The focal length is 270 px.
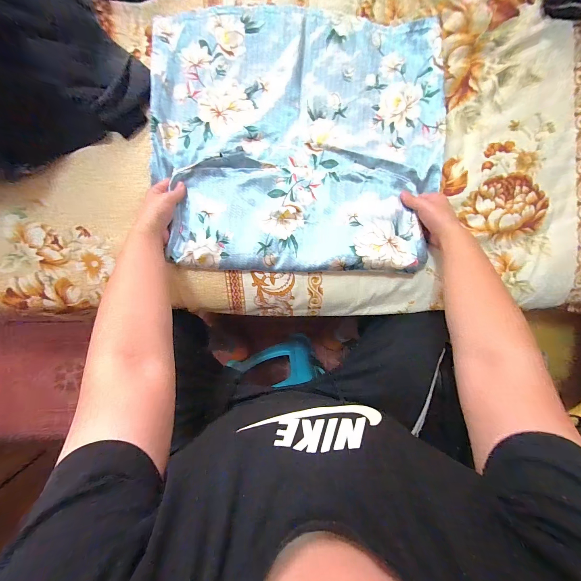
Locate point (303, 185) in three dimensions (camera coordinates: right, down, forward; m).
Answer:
(0.020, -0.173, 0.453)

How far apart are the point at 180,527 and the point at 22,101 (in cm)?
56.8

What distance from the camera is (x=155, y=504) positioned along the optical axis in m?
0.183

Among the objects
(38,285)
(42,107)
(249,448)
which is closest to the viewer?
(249,448)

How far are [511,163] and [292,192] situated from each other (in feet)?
1.221

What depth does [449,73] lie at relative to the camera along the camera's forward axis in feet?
1.558

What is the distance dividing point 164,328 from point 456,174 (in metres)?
0.524

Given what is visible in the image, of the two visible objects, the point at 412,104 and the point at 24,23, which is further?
the point at 412,104

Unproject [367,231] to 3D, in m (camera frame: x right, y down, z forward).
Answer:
(0.125, -0.096, 0.448)

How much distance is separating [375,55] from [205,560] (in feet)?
2.232

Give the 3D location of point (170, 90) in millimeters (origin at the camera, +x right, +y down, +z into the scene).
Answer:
(-197, -327, 447)

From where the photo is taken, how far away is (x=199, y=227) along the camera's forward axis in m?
0.445

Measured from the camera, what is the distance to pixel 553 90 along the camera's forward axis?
472 millimetres

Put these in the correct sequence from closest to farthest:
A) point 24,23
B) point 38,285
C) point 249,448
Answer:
point 249,448
point 24,23
point 38,285

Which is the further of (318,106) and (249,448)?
(318,106)

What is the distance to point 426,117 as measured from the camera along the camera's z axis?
47.2cm

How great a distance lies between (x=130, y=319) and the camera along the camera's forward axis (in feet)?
0.940

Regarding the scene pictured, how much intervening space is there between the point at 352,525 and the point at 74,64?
647 millimetres

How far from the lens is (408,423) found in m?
0.470

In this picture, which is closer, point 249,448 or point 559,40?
point 249,448

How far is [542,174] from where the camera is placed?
469 millimetres

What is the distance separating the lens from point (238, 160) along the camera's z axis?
0.443m

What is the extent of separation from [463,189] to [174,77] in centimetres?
51.8
